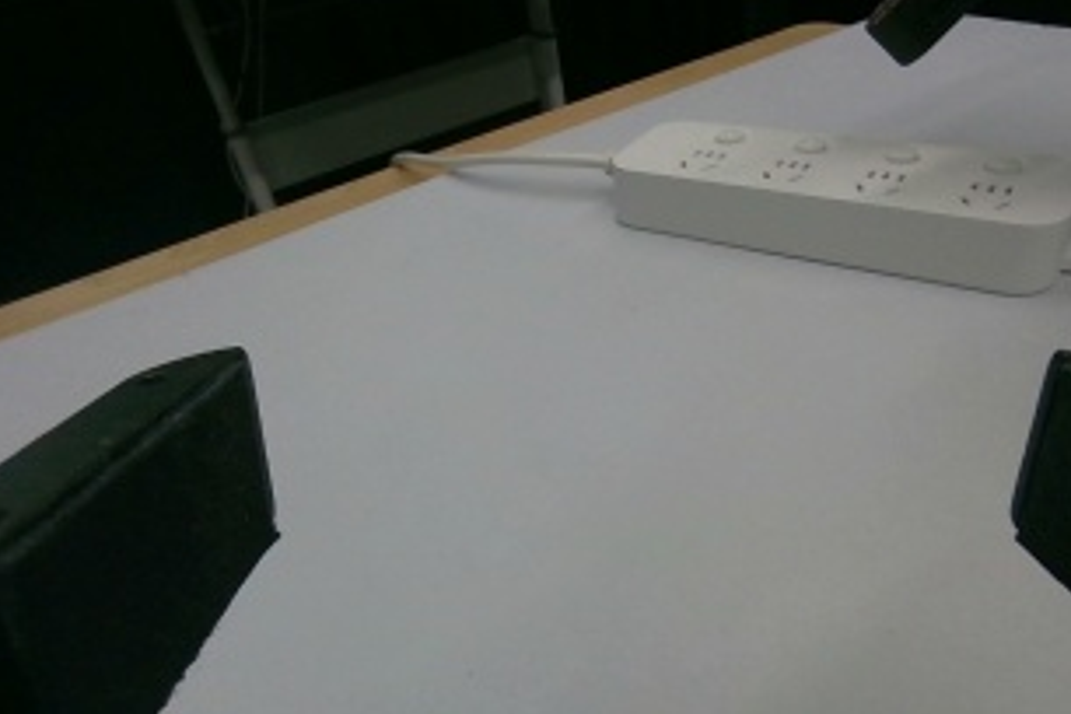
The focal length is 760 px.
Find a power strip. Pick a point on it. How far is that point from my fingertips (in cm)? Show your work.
Where the fingertips would meet: at (621, 376), depth: about 10.8 cm
Power strip: at (950, 215), depth: about 29.8 cm
Ahead = object depth - fingertip depth = 29.8 - 10.8 = 19.0 cm
Right of the fingertips: about 13.8 cm
Down from the fingertips: about -7.2 cm
Straight-line distance = sqrt(ahead^2 + right^2 + down^2) = sqrt(19.0^2 + 13.8^2 + (-7.2)^2) = 24.6 cm
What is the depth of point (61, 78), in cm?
154.9
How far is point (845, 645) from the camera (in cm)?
19.5
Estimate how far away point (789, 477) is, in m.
0.242
